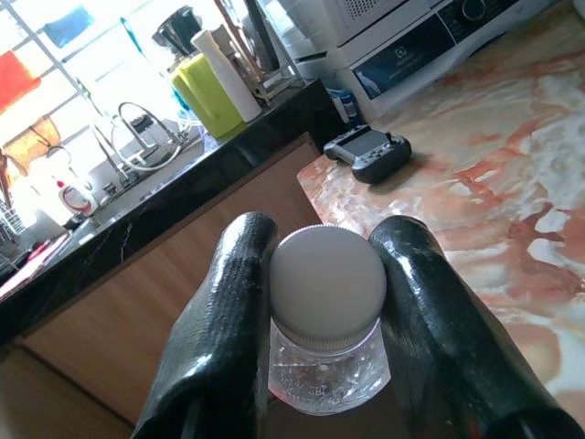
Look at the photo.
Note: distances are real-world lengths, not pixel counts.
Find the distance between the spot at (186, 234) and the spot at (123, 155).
25.9 inches.
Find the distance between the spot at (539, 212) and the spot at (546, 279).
3.1 inches.
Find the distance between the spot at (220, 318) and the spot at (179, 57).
42.1 inches.
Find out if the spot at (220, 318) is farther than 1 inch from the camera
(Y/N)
Y.
